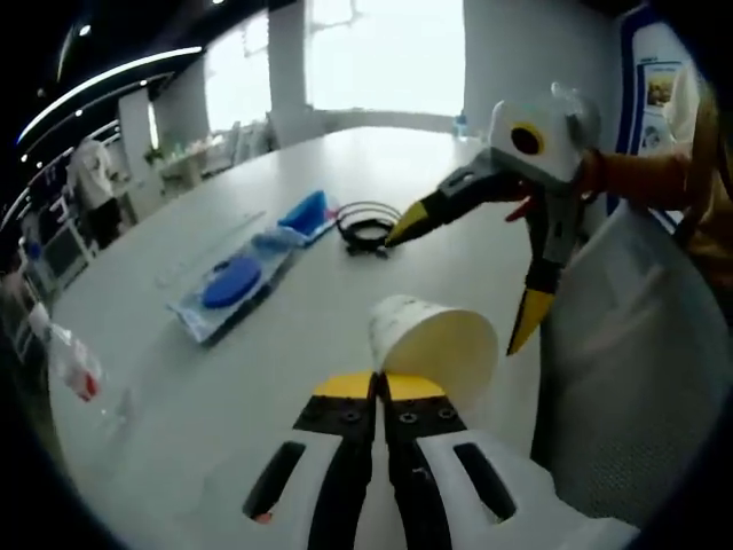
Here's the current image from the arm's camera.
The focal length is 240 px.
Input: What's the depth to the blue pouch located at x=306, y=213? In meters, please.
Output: The depth is 0.423 m.
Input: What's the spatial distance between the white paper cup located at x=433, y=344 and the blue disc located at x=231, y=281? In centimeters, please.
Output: Looks like 30.6 cm.
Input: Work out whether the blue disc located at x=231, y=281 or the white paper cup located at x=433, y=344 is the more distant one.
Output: Probably the blue disc.
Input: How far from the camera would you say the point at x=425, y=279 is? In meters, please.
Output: That's 0.325 m.
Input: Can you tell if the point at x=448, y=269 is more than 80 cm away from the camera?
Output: No
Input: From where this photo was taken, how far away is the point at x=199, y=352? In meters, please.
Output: 0.223 m from the camera.
